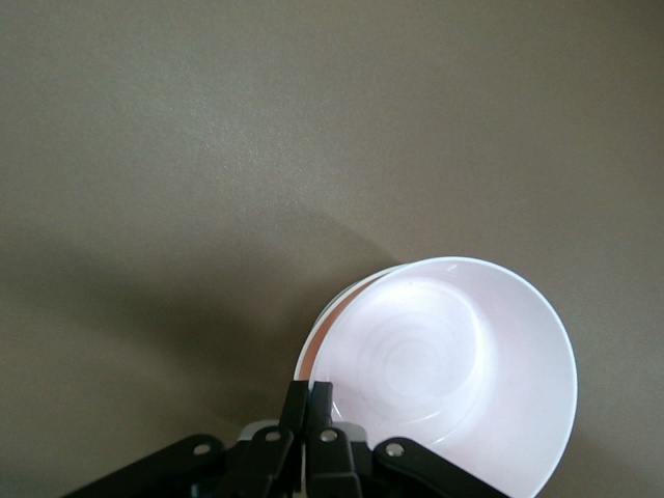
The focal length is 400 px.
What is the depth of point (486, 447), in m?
0.190
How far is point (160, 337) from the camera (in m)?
0.201
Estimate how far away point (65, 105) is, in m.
0.184
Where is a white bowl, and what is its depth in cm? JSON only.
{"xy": [443, 353], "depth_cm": 20.8}
